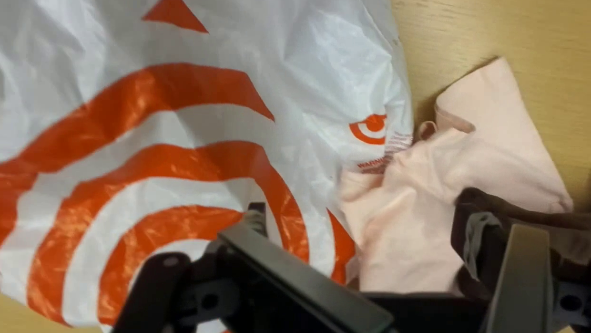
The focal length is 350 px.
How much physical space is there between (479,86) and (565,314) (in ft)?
0.911

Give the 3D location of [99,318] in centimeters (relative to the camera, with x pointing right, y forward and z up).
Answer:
(-16.1, 28.8, -12.5)

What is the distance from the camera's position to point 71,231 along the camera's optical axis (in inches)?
10.49

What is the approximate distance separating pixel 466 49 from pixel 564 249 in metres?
0.200

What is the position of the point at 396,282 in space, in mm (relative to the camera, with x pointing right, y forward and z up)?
(87, 301, -99)

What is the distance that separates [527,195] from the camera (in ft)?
1.111

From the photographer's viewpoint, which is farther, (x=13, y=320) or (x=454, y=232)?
(x=13, y=320)

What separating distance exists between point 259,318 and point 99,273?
23.5cm

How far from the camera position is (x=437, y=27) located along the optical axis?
0.308 m

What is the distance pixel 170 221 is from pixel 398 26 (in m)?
0.254

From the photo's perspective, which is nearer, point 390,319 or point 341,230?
point 390,319

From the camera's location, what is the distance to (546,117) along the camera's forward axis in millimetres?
322

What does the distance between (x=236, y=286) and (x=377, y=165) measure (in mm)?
215

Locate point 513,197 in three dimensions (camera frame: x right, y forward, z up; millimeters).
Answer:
(211, 340, -30)

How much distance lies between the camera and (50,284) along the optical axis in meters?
0.269

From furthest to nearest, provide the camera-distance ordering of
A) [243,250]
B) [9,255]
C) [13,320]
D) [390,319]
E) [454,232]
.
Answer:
[13,320], [9,255], [454,232], [243,250], [390,319]

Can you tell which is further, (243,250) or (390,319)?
(243,250)

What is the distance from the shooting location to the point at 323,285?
0.088 m

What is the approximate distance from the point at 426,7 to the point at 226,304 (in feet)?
0.978

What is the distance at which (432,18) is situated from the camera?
0.306 m

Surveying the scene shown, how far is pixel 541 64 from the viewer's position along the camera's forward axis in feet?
1.025

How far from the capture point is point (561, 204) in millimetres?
339

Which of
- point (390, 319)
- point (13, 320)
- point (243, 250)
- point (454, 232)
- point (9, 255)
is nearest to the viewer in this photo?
point (390, 319)
